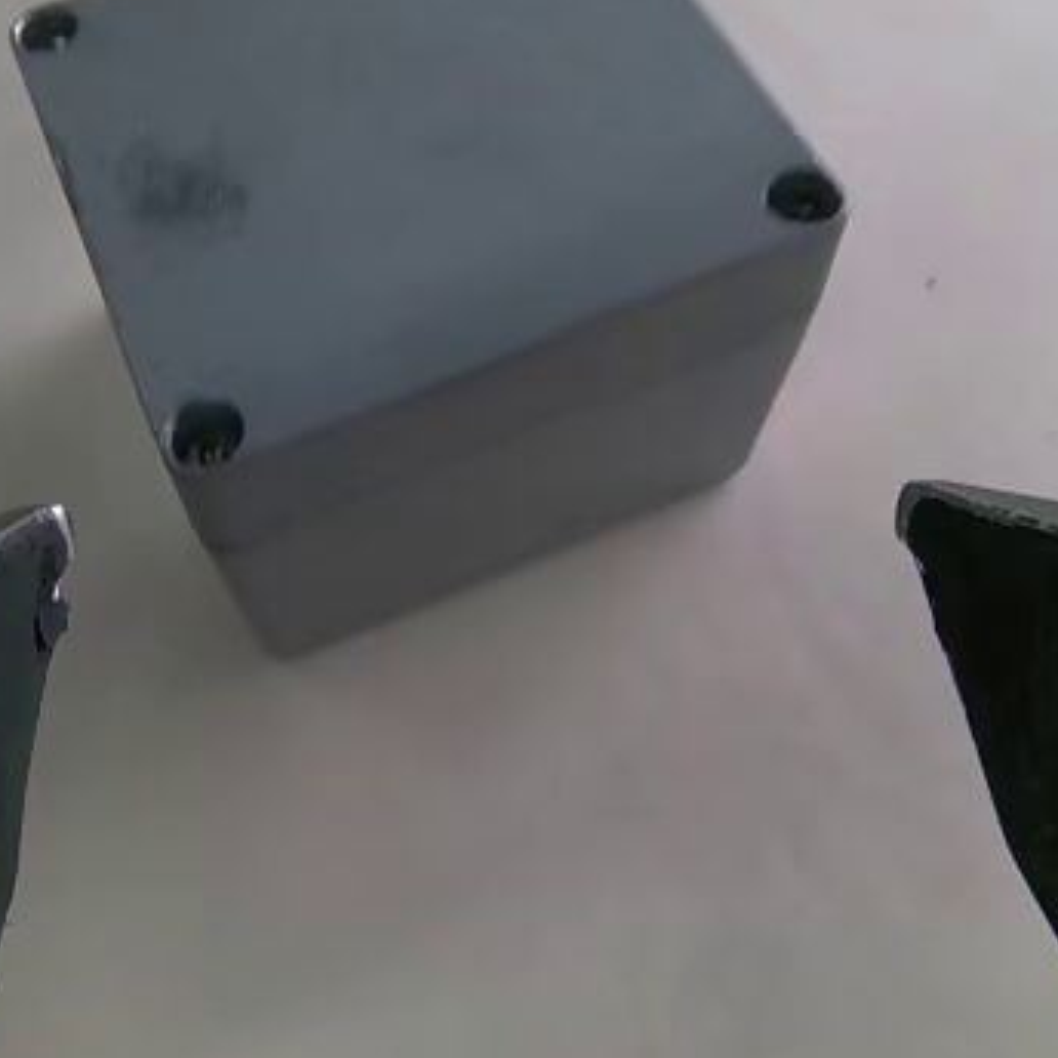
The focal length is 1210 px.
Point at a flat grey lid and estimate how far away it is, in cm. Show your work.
Location: (401, 155)
Edge pixels: (90, 254), (709, 22)
Size in pixels = sqrt((709 - 90)^2 + (254 - 22)^2) = 661 px
True size: about 7.2 cm
Depth = focal length * true size / size in pixels = 1210 * 7.2 / 661 = 13.2 cm
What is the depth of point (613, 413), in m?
0.135
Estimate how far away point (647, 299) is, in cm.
11.7
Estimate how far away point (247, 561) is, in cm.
13.3
